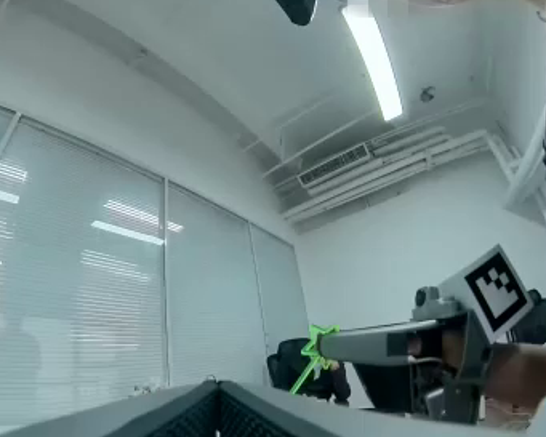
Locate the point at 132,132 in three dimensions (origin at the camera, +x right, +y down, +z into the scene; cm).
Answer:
(-103.6, -70.5, 162.7)

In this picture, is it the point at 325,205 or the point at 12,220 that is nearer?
the point at 12,220

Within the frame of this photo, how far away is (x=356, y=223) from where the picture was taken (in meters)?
3.490

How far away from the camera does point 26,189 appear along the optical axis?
0.805 m

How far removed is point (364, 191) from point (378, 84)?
1494 mm

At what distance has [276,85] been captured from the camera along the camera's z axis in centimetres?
253.2

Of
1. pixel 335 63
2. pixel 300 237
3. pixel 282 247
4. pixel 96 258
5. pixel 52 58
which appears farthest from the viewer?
pixel 300 237

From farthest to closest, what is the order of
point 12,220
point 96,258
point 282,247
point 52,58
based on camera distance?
point 282,247
point 52,58
point 96,258
point 12,220

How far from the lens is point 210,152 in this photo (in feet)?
8.345

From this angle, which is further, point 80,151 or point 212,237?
point 212,237

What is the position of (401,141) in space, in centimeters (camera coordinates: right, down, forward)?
(163.8, -99.2, 304.6)

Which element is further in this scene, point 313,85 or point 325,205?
point 325,205

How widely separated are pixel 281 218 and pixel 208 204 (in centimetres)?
157.5

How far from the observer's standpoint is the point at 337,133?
3.298 metres

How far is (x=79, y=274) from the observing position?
902 millimetres

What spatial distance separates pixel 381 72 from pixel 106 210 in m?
2.299

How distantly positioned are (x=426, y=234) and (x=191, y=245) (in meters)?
2.911

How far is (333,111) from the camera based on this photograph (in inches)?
117.58

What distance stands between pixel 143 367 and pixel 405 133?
3785mm

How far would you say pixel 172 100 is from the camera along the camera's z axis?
232.4 cm

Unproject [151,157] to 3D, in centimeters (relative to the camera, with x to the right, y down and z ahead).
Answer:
(-90.9, -49.9, 170.3)

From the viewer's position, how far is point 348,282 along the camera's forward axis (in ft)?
10.379

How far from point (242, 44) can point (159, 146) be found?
123.3cm
